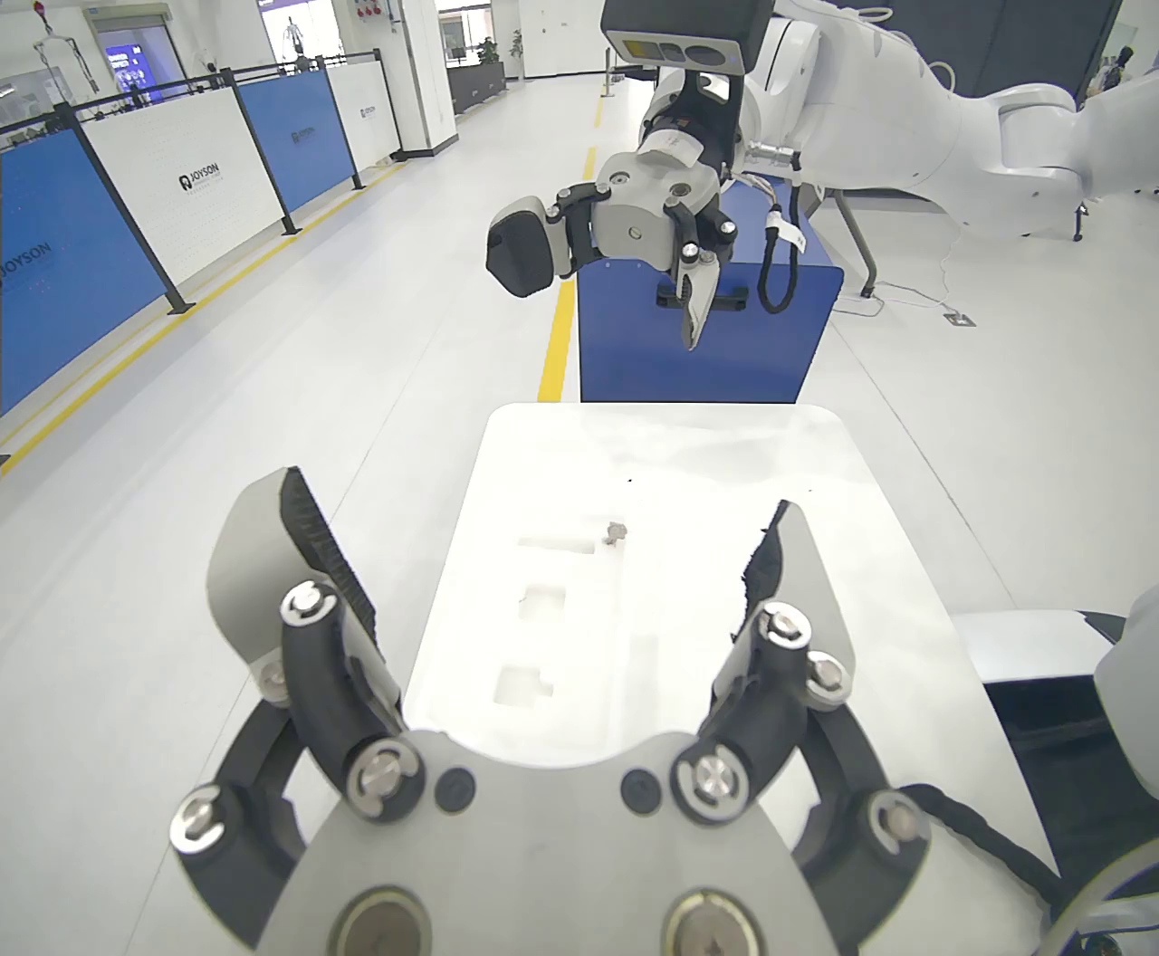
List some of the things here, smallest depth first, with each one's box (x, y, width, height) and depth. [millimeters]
blue barrier panel: [577, 184, 266, 219], 784 mm
white barrier panel: [84, 90, 198, 192], 2732 mm
blue barrier panel: [240, 72, 115, 138], 3591 mm
white barrier panel: [328, 61, 72, 109], 4555 mm
green potted plant: [475, 37, 25, 27], 5819 mm

